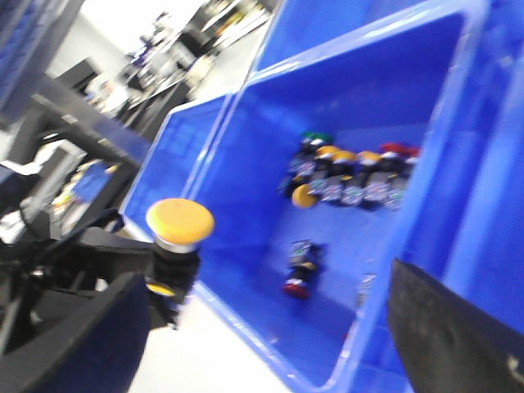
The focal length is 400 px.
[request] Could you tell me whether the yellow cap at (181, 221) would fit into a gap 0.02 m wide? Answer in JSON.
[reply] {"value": false}
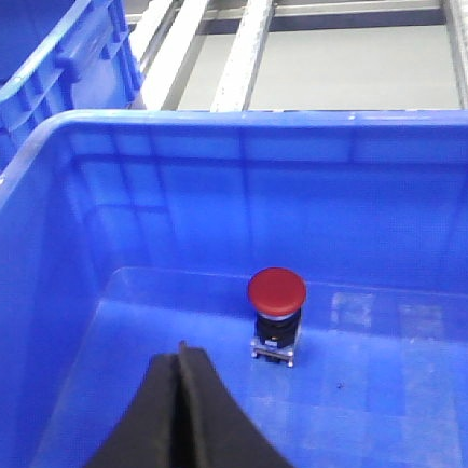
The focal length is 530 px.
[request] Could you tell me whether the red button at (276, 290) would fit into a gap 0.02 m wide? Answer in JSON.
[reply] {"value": false}
